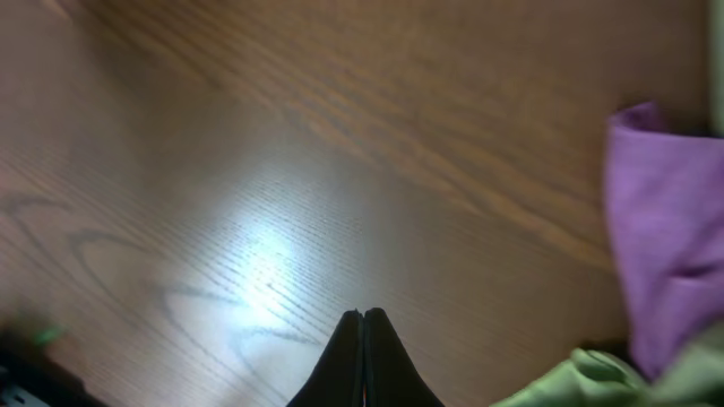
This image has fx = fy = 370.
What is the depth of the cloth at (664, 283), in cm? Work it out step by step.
True size ≈ 18.1 cm
Edge pixels: (664, 124), (664, 370)
Size in the image = 370 − 124 = 246 px
Depth = focal length × true size ÷ size in the image = 370 × 18.1 ÷ 246 = 27.2 cm
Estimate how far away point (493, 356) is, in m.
0.324
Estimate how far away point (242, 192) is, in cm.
35.1
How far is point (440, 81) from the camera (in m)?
0.304
